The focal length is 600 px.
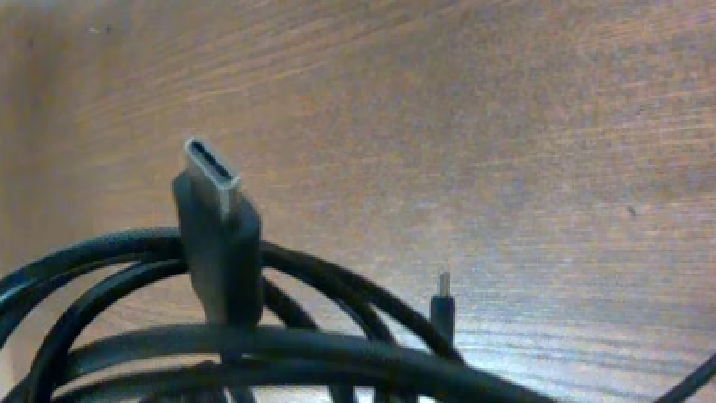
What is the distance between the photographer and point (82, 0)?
502 millimetres

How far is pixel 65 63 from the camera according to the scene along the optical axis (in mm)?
539

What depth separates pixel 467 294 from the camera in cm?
27.0

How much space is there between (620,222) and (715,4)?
76mm

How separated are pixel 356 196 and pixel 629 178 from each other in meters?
0.131

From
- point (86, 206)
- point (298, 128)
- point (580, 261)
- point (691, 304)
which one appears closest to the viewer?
point (691, 304)

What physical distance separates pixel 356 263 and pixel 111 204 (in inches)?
11.20

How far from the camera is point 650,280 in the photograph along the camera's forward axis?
0.219 meters

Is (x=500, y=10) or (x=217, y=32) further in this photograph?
(x=217, y=32)

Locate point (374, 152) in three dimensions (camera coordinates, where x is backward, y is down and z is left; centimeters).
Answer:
(-29.6, -2.4, -0.7)

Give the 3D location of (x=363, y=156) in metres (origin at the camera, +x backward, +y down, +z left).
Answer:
(-0.301, -0.023, -0.002)

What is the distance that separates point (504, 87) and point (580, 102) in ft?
0.102

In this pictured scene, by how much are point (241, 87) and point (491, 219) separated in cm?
18.1

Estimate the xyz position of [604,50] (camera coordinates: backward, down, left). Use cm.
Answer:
(-22.0, -5.3, -8.6)

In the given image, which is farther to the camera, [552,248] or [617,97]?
[552,248]

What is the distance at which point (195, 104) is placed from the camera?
1.308 ft

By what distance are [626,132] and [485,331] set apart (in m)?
0.101

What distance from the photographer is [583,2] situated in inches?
8.76

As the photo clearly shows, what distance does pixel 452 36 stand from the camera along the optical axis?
0.853 feet

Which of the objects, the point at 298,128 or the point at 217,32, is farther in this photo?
the point at 217,32

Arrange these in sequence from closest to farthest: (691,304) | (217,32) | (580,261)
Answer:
(691,304) < (580,261) < (217,32)

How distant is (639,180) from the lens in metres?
0.218

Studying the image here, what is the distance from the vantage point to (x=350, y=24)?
0.297m
